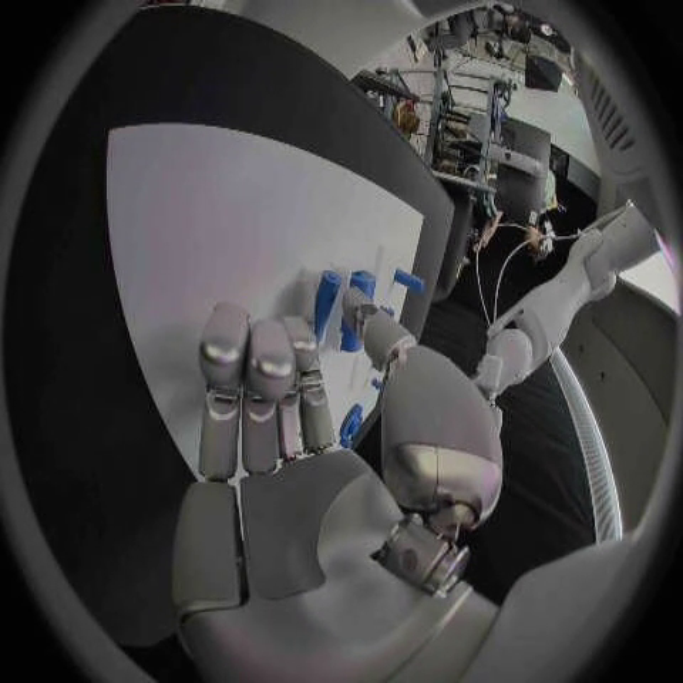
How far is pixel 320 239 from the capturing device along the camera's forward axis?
13.6 cm

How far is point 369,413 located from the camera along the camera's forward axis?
1.566 ft

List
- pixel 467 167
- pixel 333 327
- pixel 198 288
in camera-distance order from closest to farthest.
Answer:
pixel 198 288, pixel 333 327, pixel 467 167

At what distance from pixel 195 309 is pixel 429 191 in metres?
0.367

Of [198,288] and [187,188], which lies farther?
[198,288]

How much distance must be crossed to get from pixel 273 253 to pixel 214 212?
43mm

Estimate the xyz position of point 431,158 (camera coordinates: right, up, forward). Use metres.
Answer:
(0.657, 0.998, 0.986)

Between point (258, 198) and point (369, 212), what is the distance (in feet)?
0.381

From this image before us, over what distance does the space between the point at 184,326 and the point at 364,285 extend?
0.129 m

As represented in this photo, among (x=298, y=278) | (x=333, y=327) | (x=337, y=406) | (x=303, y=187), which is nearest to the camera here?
(x=303, y=187)

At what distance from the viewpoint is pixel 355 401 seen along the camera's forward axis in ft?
1.098

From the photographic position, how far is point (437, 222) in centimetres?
38.3

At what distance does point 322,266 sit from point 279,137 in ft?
0.272

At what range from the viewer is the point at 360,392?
33.9 cm

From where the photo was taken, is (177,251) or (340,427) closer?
(177,251)

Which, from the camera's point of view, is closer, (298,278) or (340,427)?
(298,278)

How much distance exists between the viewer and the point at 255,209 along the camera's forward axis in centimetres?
9.0

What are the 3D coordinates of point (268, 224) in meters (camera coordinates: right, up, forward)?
(-0.040, 0.055, 0.100)

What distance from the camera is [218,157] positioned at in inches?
2.49

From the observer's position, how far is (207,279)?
0.084 m

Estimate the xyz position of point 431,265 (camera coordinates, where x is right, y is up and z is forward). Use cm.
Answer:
(26.5, 16.6, 47.4)

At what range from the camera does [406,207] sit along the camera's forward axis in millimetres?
224

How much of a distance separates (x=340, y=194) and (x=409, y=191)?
14.7 centimetres
